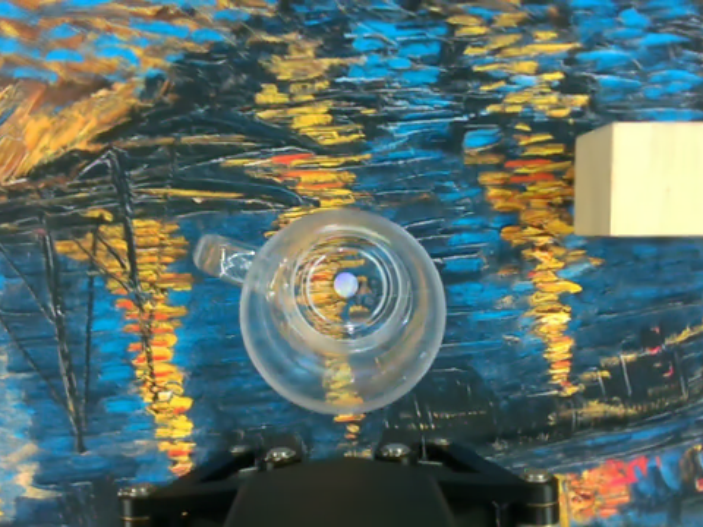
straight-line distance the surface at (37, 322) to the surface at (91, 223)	0.073 m
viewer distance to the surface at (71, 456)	0.424 m
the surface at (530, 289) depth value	0.417 m
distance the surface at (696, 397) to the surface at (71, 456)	0.399 m
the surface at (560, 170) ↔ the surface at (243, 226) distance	0.200 m
